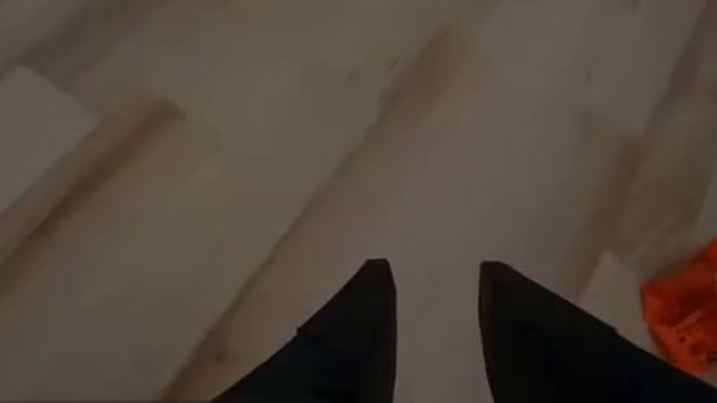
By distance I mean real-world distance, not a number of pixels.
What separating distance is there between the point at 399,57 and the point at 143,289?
0.563 ft

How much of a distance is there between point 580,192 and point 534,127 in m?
0.04

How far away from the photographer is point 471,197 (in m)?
0.29

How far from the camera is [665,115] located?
344 millimetres

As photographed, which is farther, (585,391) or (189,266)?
(189,266)

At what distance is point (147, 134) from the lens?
255 millimetres

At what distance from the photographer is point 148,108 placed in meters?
0.26

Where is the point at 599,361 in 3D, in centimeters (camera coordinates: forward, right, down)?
(6.6, 2.9, 1.9)

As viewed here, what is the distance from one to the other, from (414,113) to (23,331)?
19.6cm

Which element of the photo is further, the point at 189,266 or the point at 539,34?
the point at 539,34

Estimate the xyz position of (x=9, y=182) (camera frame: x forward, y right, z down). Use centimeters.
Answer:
(23.4, -13.9, -0.8)

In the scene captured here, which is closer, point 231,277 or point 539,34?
point 231,277

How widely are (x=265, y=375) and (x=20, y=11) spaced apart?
0.26 metres

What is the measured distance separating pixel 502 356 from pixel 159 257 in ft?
0.60

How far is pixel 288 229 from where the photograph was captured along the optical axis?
10.12 inches

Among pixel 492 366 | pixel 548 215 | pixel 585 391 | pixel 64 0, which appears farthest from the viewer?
pixel 548 215

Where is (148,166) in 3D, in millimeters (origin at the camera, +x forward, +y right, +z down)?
(250, -90, -15)

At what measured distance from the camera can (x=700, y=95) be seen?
14.12 inches

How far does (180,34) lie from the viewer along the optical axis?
0.905 feet

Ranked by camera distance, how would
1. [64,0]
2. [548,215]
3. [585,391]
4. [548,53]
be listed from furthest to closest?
1. [548,53]
2. [548,215]
3. [64,0]
4. [585,391]

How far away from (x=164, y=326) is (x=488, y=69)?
214 millimetres

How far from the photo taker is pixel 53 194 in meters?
0.24

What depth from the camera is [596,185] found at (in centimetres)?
31.1
